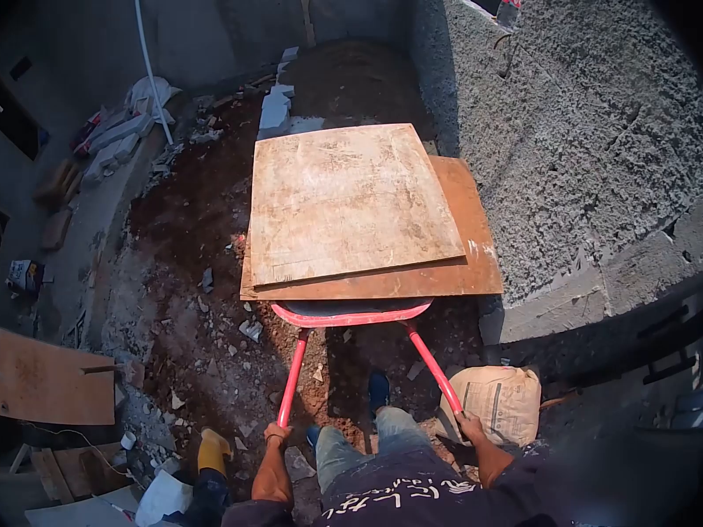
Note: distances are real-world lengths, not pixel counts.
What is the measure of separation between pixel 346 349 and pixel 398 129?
1.184 metres

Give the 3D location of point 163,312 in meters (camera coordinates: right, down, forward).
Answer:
(-1.218, 0.312, 1.429)

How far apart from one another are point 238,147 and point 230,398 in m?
1.937

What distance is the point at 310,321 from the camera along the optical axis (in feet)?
3.009

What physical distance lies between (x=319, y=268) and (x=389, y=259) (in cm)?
25.3

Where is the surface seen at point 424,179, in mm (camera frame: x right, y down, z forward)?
(320, -363, 1104)

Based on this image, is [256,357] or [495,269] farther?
[256,357]

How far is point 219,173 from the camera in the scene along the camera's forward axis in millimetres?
1917

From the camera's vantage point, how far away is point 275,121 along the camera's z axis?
1786mm

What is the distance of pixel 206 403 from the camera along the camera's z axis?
4.040 feet

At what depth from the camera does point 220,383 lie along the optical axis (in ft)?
4.334

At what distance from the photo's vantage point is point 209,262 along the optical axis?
1.549 m

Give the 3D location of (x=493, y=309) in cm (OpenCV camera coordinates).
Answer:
(67.4, 21.0, 114.3)

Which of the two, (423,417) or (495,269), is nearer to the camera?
(495,269)

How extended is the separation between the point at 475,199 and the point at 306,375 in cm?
121.3

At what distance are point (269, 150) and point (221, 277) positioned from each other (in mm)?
788

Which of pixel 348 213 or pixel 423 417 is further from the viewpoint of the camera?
pixel 423 417

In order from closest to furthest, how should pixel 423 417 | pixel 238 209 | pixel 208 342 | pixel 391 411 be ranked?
pixel 391 411, pixel 423 417, pixel 208 342, pixel 238 209

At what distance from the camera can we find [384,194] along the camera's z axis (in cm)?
107.4

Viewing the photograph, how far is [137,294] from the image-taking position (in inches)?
57.08

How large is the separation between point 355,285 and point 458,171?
2.446 feet

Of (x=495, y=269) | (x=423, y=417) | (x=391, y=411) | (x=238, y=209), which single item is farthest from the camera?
(x=238, y=209)

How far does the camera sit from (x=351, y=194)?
3.510ft
